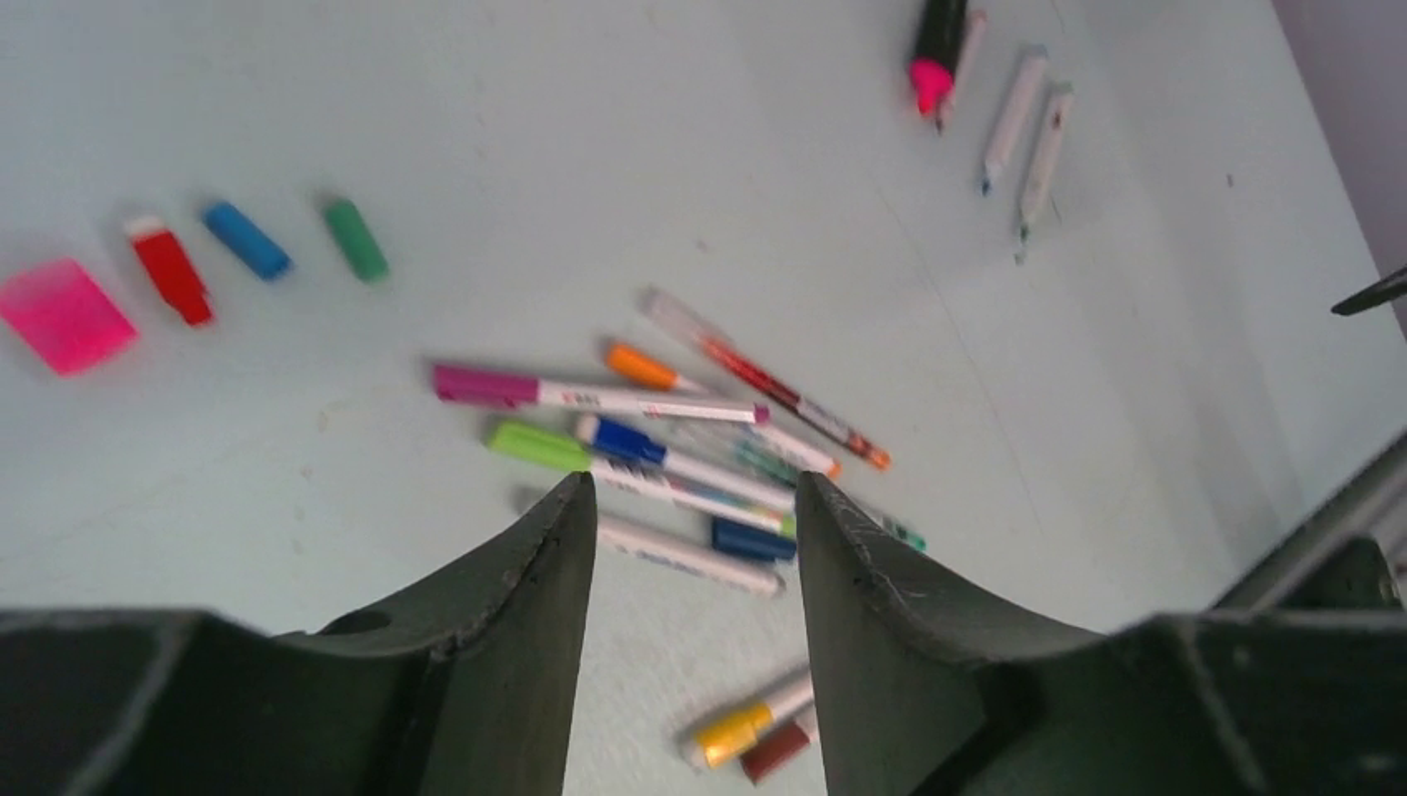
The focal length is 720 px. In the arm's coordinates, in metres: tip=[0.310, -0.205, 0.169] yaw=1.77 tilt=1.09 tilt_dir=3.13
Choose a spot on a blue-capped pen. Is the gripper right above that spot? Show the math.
Blue-capped pen: pixel (608, 435)
Spot straight below the gripper: (556, 500)
Gap right in the image ≈ 0.019 m
Gap up in the image ≈ 0.028 m
Image right, in the arm's axes = (cos(yaw), sin(yaw)) = (cos(1.77), sin(1.77)) = (-0.198, 0.980)
Image up, in the arm's axes = (-sin(yaw), cos(yaw)) = (-0.980, -0.198)
Move = gap right · image right + gap up · image up = 0.019 · (-0.198, 0.980) + 0.028 · (-0.980, -0.198) = (-0.031, 0.013) m
New position = tip + move = (0.310, -0.205) + (-0.031, 0.013) = (0.279, -0.192) m
Distance to move = √((-0.031)² + 0.013²) = 0.034 m
Lined up (within 0.02 m)? 0.034 ≥ 0.02, so no
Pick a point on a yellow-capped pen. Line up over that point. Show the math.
Yellow-capped pen: pixel (730, 737)
Spot straight below the gripper: (556, 500)
Gap right in the image ≈ 0.076 m
Gap up in the image ≈ -0.099 m
Image right, in the arm's axes = (cos(yaw), sin(yaw)) = (cos(1.77), sin(1.77)) = (-0.198, 0.980)
Image up, in the arm's axes = (-sin(yaw), cos(yaw)) = (-0.980, -0.198)
Move = gap right · image right + gap up · image up = 0.076 · (-0.198, 0.980) + (-0.099) · (-0.980, -0.198) = (0.082, 0.094) m
New position = tip + move = (0.310, -0.205) + (0.082, 0.094) = (0.392, -0.111) m
Distance to move = √(0.082² + 0.094²) = 0.125 m
Lined up before moving (within 0.02 m)? 0.125 ≥ 0.02, so no
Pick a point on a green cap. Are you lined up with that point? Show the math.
Green cap: pixel (550, 448)
Spot straight below the gripper: (556, 500)
Gap right in the image ≈ -0.005 m
Gap up in the image ≈ 0.021 m
Image right, in the arm's axes = (cos(yaw), sin(yaw)) = (cos(1.77), sin(1.77)) = (-0.198, 0.980)
Image up, in the arm's axes = (-sin(yaw), cos(yaw)) = (-0.980, -0.198)
Move = gap right · image right + gap up · image up = -0.005 · (-0.198, 0.980) + 0.021 · (-0.980, -0.198) = (-0.020, -0.009) m
New position = tip + move = (0.310, -0.205) + (-0.020, -0.009) = (0.290, -0.214) m
Distance to move = √((-0.020)² + (-0.009)²) = 0.022 m
Lined up (within 0.02 m)? 0.022 ≥ 0.02, so no
